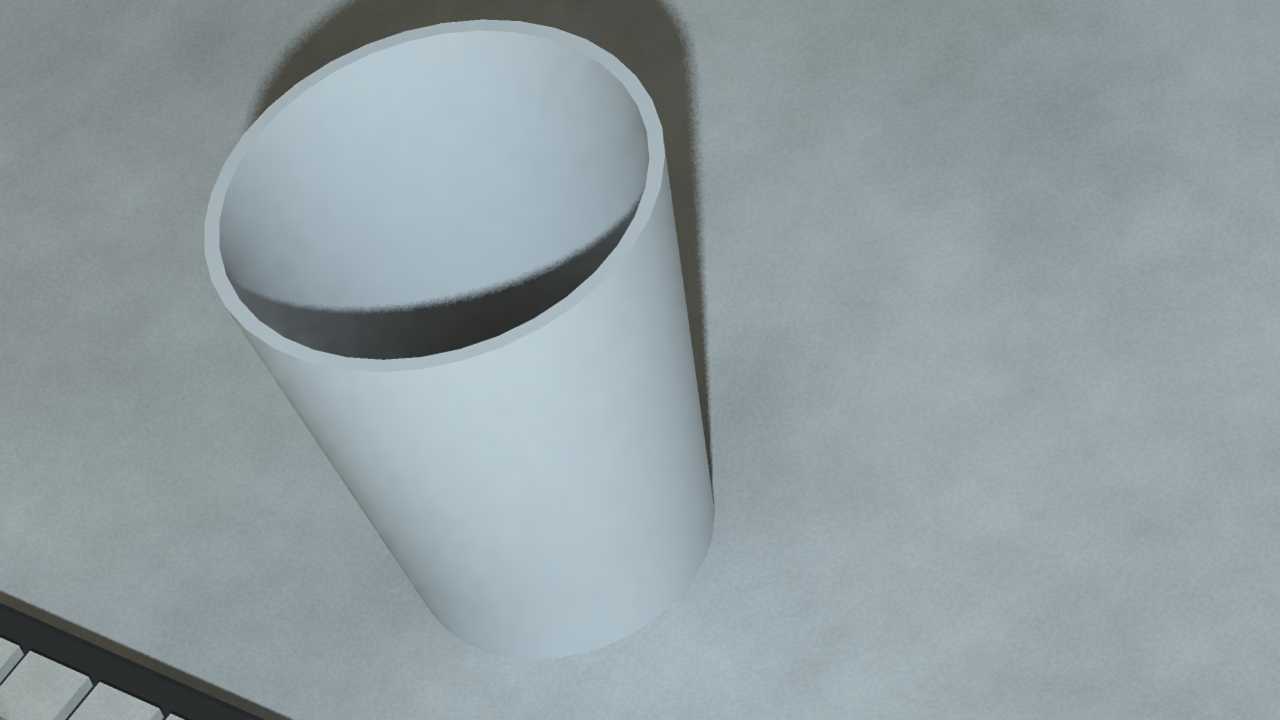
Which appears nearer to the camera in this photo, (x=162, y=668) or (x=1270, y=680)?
(x=1270, y=680)

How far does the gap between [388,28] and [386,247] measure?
0.146m

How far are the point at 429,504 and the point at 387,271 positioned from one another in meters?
0.065

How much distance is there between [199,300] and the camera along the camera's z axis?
1061 millimetres

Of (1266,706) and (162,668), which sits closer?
(1266,706)

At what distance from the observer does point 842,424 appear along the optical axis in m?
0.994

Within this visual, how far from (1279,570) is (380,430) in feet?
0.591

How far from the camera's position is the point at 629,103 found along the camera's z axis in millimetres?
922

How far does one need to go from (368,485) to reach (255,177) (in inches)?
2.52

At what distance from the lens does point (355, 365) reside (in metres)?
0.889

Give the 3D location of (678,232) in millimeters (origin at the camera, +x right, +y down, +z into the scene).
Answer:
(8, -28, 1041)

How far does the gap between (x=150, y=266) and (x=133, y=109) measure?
0.051 meters

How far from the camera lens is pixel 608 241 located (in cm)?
96.5

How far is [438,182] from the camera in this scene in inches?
38.01

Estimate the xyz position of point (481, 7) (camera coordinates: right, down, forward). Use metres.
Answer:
(-0.036, -0.081, 1.102)

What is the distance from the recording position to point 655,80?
1.073m

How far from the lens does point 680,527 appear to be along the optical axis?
0.961 metres

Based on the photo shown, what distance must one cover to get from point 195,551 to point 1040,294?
0.607 feet

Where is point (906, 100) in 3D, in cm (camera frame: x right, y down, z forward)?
(5.8, -5.7, 105.1)

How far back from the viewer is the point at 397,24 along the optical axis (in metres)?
1.105
